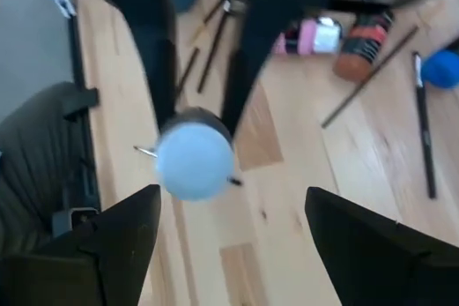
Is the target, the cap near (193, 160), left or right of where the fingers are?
Left.
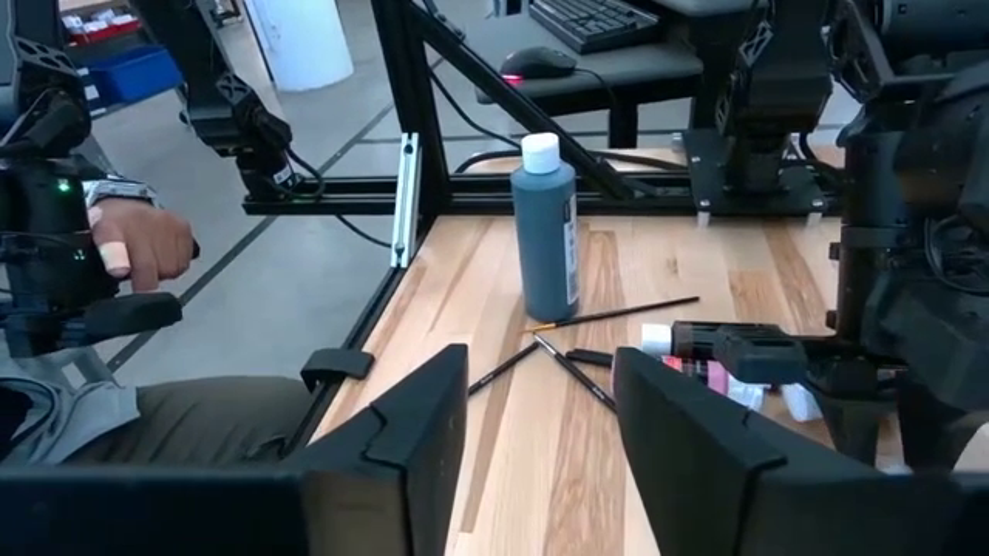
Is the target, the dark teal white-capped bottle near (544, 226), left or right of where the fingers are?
Right.
